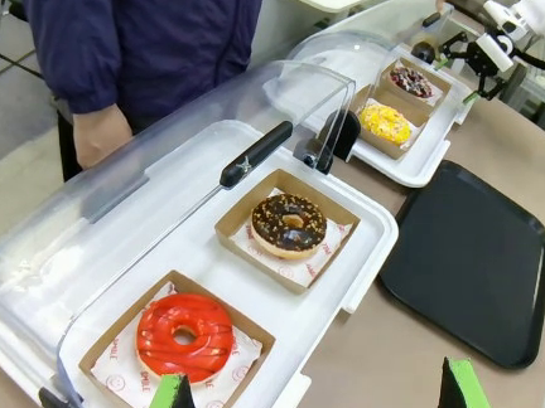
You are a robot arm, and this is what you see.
- point (477, 130) camera distance (centimeters): 89.6
- the red-iced donut located at (187, 335) z distance from camera (centimeters): 42.8
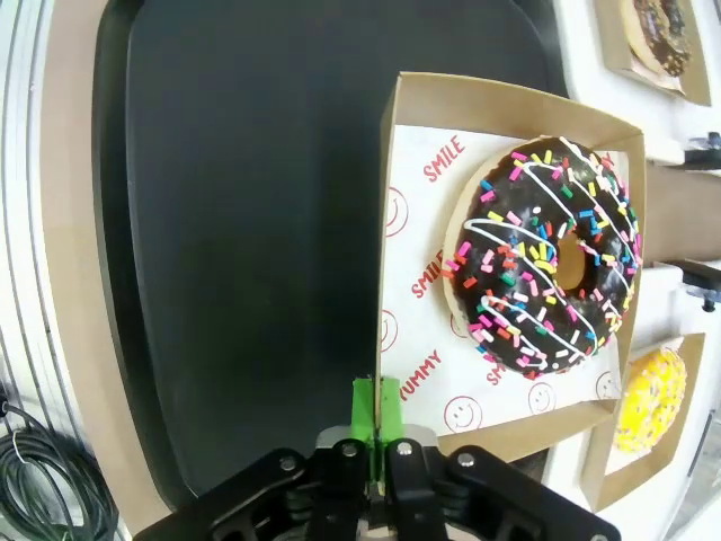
- point (622, 62) camera distance (centimeters): 20.7
- the cardboard holder located at (419, 113) z distance from camera (centimeters): 12.4
